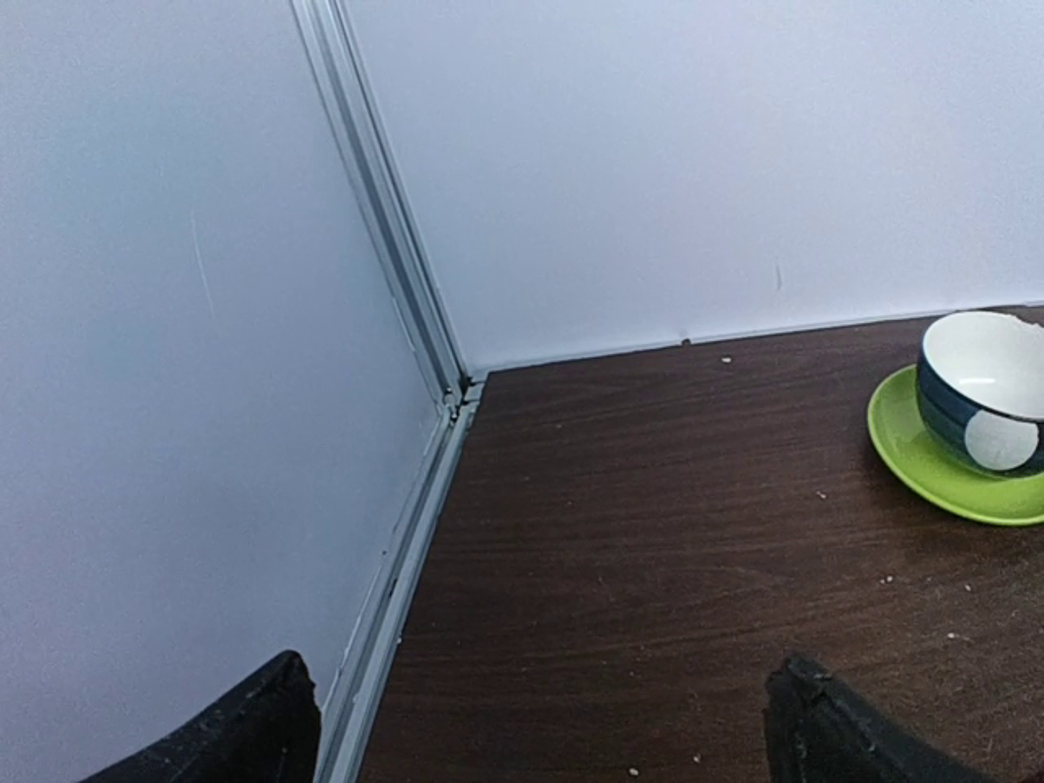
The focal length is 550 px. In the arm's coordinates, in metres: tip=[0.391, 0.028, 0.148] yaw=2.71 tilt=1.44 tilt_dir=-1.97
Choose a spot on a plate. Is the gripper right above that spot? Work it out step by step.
Plate: at (973, 496)
Going straight down, the gripper lands: below the picture
Offset right in the picture ≈ 0.215 m
Offset up in the picture ≈ 0.122 m
Picture right, in the arm's axes = (cos(yaw), sin(yaw)) = (cos(2.71), sin(2.71)) = (-0.908, 0.418)
Picture up, in the arm's axes = (-sin(yaw), cos(yaw)) = (-0.418, -0.908)
Move = offset right · picture right + offset up · picture up = 0.215 · (-0.908, 0.418) + 0.122 · (-0.418, -0.908) = (-0.246, -0.021) m
Target = tip + move = (0.391, 0.028) + (-0.246, -0.021) = (0.145, 0.007) m
Distance to move = √((-0.246)² + (-0.021)²) = 0.247 m
Lined up (within 0.02 m)? 0.247 ≥ 0.02, so no
